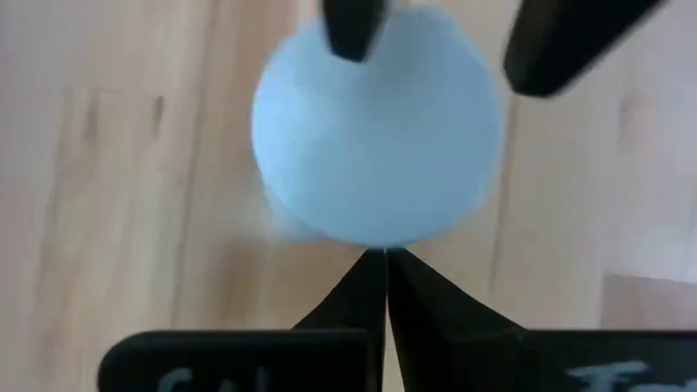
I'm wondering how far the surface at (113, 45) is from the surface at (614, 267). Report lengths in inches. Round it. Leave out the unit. 9
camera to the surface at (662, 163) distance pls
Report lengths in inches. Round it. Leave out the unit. 5
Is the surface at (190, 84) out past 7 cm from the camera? yes
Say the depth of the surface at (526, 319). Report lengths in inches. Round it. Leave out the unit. 5
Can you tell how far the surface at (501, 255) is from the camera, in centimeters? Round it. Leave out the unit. 14
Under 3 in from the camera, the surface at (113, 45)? no
